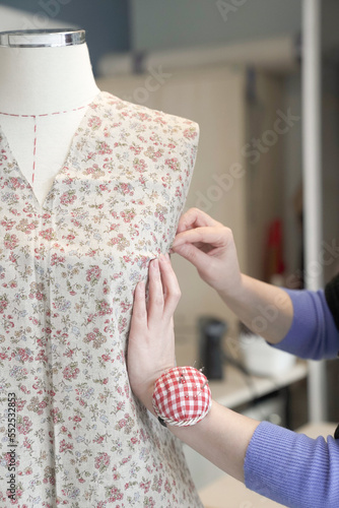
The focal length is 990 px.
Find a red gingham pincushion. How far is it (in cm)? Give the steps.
Position in the image: (182, 396)
Edges: (170, 424), (193, 368)
Span in the image = sqrt((193 - 170)^2 + (424 - 368)^2) = 61 px
True span: about 6.5 cm
Distance = focal length * true span / span in the image = 990 * 6.5 / 61 = 105.5 cm
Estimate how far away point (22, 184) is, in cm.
111.8
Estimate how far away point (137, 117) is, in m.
1.18
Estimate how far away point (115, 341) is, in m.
1.07
